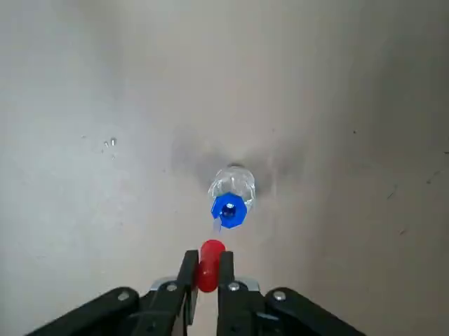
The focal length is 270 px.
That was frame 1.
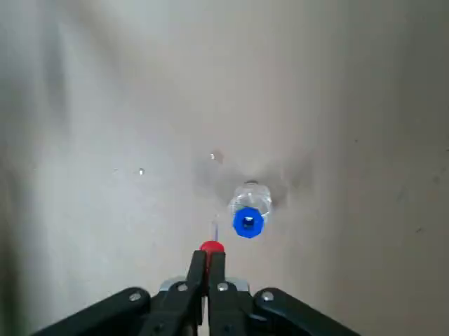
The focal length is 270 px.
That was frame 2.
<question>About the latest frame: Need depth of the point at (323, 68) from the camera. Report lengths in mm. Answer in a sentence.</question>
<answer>The depth is 369 mm.</answer>
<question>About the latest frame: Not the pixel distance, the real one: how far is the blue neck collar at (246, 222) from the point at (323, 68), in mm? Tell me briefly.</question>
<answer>Estimated: 233 mm.</answer>
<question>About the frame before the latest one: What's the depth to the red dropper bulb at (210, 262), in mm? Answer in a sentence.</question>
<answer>It's about 144 mm away.</answer>
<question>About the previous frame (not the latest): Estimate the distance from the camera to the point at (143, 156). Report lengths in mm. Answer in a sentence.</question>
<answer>It's about 380 mm away.</answer>
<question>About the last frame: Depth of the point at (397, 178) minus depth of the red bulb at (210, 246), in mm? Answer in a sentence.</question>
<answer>It's 221 mm farther away.</answer>
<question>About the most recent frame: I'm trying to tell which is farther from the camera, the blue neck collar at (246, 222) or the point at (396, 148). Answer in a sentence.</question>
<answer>The more distant is the point at (396, 148).</answer>
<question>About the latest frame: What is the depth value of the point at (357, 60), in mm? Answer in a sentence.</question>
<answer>I'd say 361 mm.</answer>
